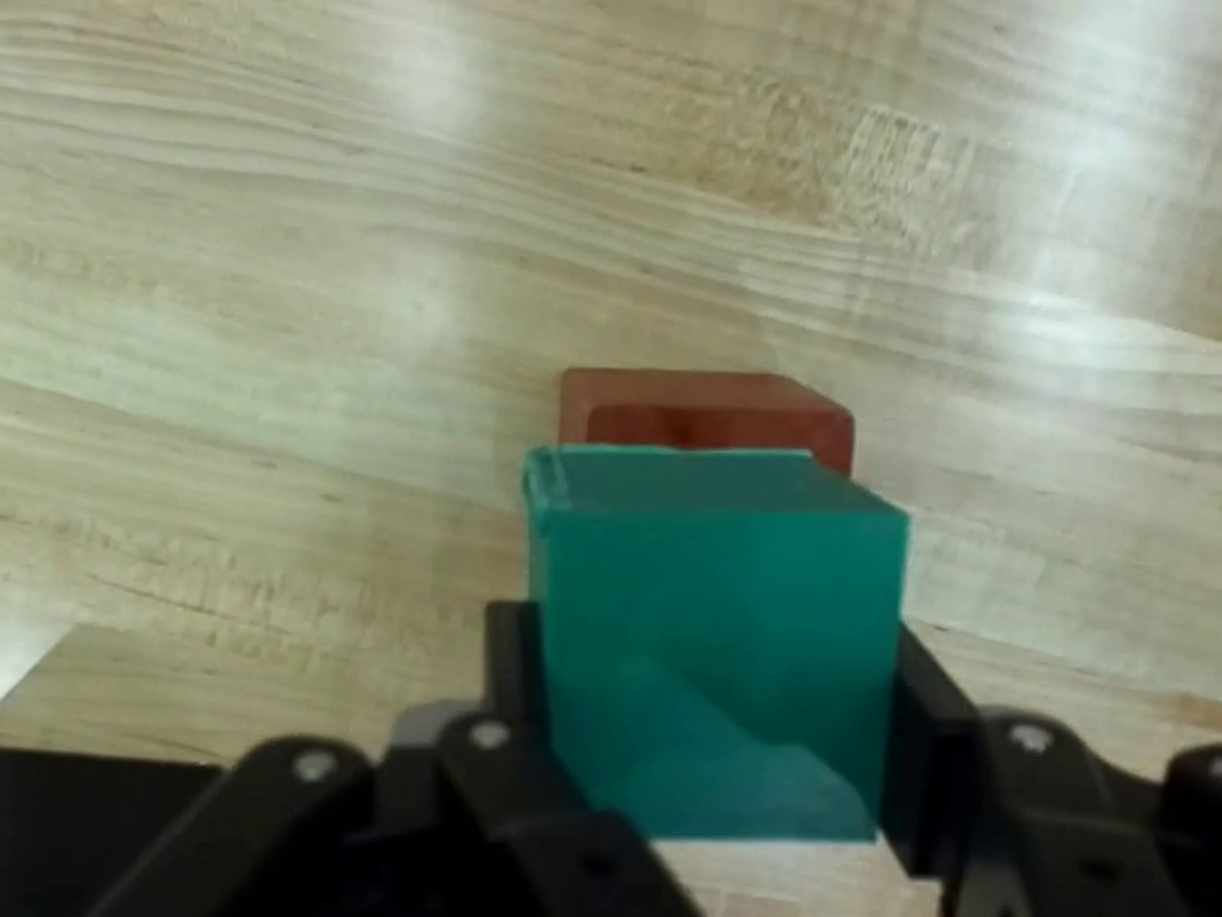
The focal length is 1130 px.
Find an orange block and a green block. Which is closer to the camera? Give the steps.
Orange block: pixel (622, 404), depth ≈ 20.9 cm
Green block: pixel (717, 558), depth ≈ 14.0 cm
Depths: 14.0 < 20.9
Answer: green block
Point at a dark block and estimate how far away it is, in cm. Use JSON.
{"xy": [16, 834], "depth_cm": 24.1}
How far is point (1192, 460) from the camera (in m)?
0.257
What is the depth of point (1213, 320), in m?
0.248
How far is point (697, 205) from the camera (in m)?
0.241
